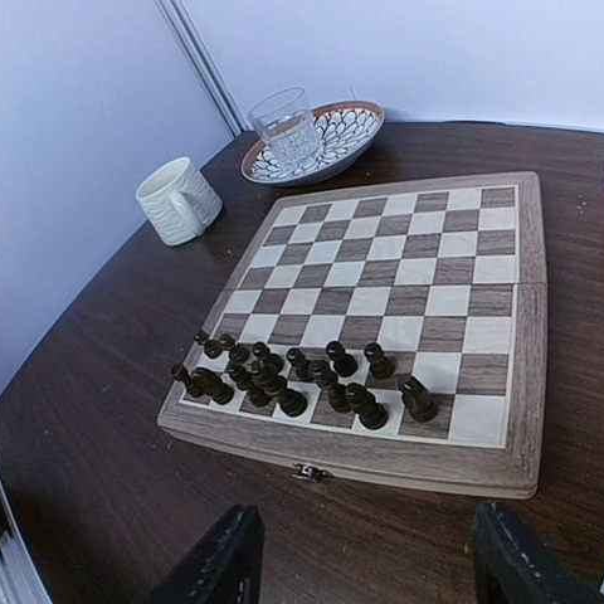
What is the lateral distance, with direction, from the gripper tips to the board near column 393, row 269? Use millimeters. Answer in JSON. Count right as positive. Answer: {"right_mm": 23}
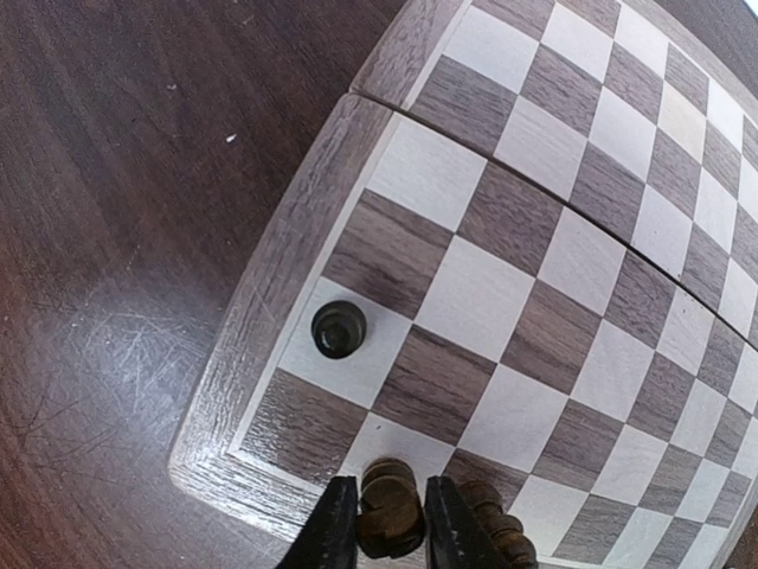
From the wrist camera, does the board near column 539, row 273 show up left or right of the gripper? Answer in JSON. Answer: {"estimate": "right"}
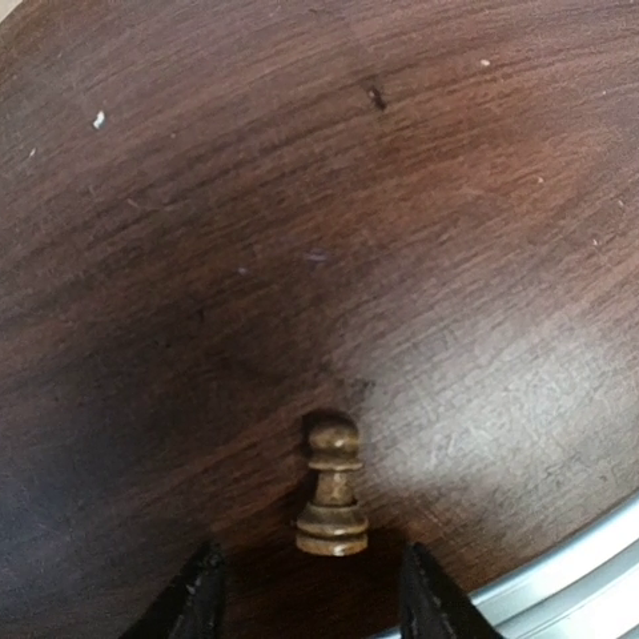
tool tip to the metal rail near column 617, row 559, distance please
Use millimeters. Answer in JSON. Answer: {"estimate_mm": 80}
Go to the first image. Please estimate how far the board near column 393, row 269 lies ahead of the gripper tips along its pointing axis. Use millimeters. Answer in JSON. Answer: {"estimate_mm": 258}
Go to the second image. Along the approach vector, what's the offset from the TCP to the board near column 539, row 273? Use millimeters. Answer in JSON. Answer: {"estimate_mm": 52}
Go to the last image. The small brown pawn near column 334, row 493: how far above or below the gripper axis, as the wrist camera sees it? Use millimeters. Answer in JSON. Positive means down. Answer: {"down_mm": -16}
